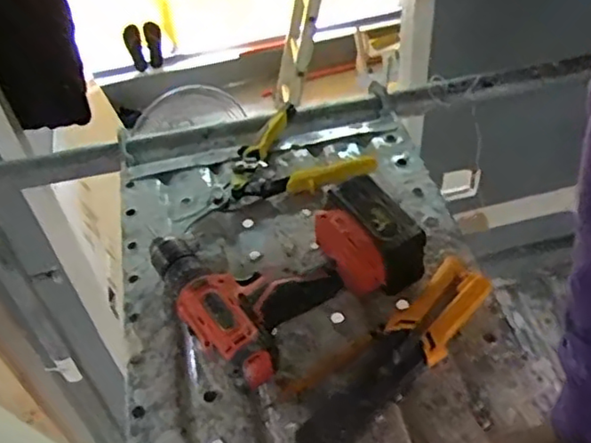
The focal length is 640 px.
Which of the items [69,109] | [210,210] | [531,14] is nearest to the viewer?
[210,210]

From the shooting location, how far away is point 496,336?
61.0cm

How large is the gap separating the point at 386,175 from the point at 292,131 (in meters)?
0.15

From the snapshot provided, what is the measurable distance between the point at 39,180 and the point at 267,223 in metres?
0.36

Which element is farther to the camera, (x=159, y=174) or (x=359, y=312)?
(x=159, y=174)

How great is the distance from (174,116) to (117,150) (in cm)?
165.3

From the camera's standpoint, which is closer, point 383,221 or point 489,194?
point 383,221

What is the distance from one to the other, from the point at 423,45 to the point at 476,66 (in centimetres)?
13.7

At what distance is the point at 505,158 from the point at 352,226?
1105 mm

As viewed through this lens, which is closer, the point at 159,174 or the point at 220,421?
the point at 220,421

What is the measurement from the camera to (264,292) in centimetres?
61.9

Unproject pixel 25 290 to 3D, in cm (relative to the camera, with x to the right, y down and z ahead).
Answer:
(-44.7, 11.4, 105.1)

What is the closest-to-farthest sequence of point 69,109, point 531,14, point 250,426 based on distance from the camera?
point 250,426 → point 531,14 → point 69,109

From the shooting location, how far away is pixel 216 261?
711 mm

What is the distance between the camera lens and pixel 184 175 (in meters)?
0.81

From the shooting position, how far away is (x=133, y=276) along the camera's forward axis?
2.308 ft

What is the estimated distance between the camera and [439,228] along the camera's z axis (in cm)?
71.6

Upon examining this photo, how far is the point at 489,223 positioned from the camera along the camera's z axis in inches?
69.51

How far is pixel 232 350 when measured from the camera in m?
0.57

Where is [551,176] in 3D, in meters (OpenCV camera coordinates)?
(0.681, -0.119, 1.694)

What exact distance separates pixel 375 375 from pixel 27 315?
0.78 m

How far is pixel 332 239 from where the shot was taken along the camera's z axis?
62.9 cm

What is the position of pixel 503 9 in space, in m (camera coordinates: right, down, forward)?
(0.401, -0.409, 1.230)
